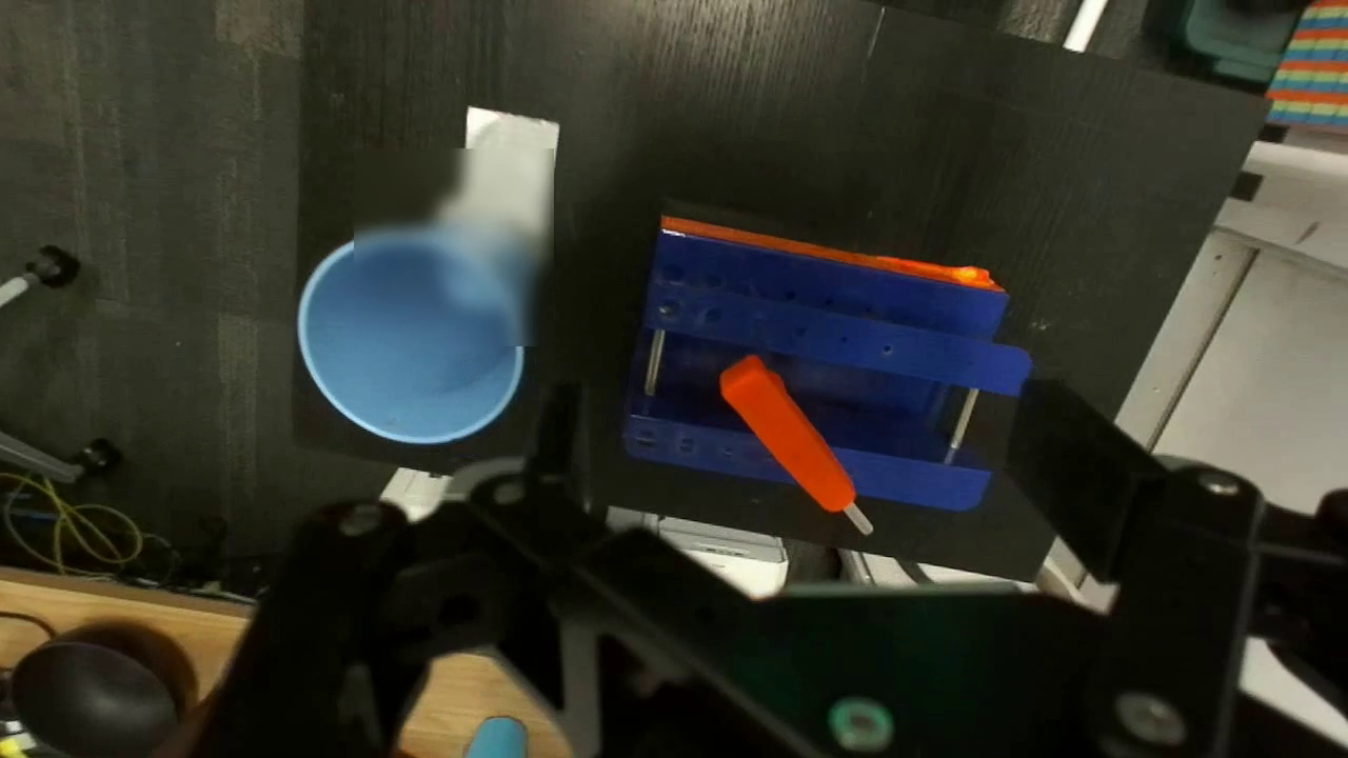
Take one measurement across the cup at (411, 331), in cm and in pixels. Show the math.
Actual span ≈ 9.3 cm
Edges: (399, 442), (423, 227)
Span in the image = √((423 - 399)² + (442 - 227)²) = 216 px
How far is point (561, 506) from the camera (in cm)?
11.1
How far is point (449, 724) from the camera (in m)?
0.885
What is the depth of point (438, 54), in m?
0.390
